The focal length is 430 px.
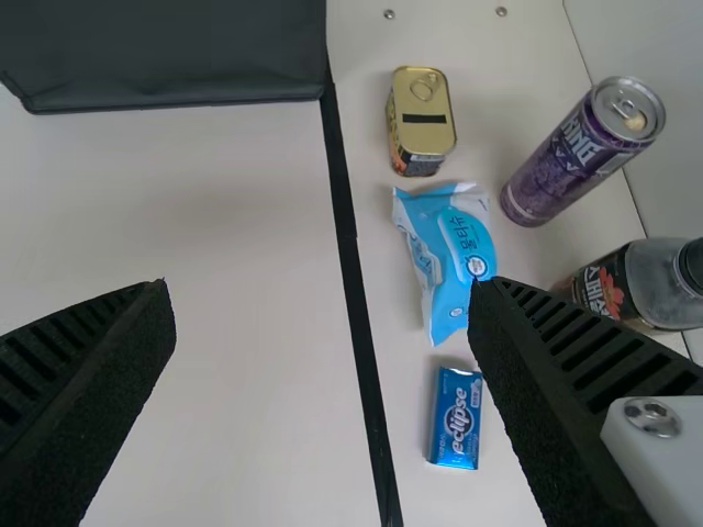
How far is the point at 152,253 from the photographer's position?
0.387 meters

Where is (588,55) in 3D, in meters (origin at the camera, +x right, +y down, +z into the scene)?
(0.277, -0.244, 0.501)

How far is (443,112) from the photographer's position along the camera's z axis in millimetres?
413

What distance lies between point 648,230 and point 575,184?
158 millimetres

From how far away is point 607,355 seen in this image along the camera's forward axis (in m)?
0.078

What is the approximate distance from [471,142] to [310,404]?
12.22 inches

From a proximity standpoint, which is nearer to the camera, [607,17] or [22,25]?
[22,25]

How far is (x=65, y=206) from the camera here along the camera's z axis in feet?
1.290

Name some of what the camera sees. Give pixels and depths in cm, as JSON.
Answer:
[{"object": "dark bottle", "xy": [626, 286], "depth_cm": 30.2}, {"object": "blue box", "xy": [456, 417], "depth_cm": 35.2}]

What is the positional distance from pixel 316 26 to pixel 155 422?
358mm

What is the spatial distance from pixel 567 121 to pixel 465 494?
1.012ft

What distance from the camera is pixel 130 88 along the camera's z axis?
1.349 feet

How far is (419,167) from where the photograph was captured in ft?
1.363

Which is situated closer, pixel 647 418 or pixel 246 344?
pixel 647 418

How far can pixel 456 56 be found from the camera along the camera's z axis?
0.491 meters

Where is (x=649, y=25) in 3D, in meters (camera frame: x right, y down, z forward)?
(0.293, -0.234, 0.421)

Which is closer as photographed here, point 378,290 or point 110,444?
point 110,444

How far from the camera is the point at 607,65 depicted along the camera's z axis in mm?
474
